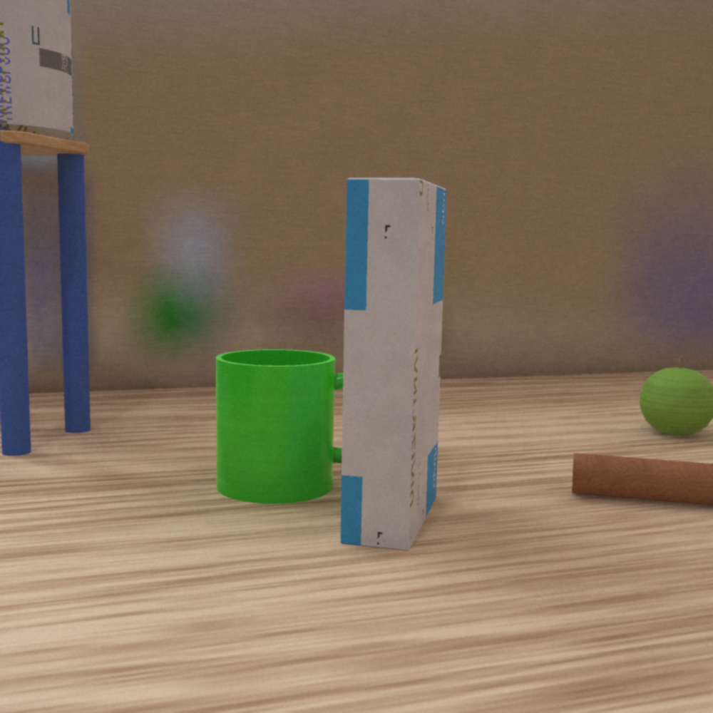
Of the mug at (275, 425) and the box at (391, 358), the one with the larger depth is the mug.
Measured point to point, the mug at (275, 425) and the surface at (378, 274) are 0.127 m apart.
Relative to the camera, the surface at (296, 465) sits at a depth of 0.503 m.
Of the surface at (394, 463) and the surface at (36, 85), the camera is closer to the surface at (394, 463).
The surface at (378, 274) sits 0.415 m from the camera.
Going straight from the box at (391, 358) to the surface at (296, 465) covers 0.117 m.
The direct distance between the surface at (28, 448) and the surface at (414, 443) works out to 0.314 m.
